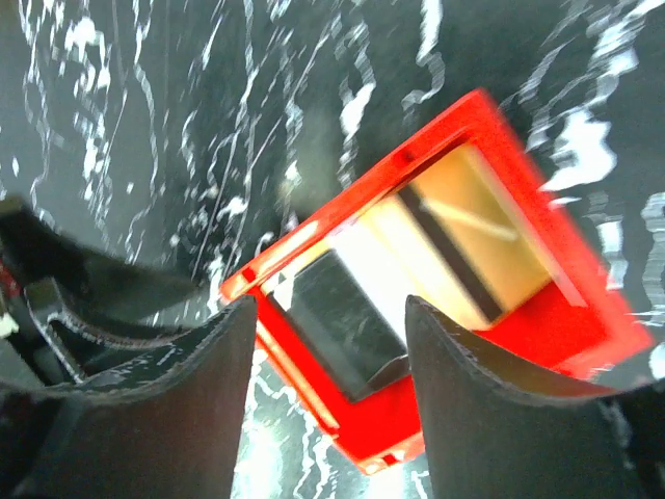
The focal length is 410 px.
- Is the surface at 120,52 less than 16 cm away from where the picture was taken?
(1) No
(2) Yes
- (1) No
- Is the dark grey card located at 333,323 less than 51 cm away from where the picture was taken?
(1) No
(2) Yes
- (2) Yes
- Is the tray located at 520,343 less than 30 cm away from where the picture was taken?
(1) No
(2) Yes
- (2) Yes
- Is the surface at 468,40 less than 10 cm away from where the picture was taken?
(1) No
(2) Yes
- (1) No
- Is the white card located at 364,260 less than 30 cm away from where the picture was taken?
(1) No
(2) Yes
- (2) Yes
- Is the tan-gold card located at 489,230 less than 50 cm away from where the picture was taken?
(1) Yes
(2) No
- (1) Yes
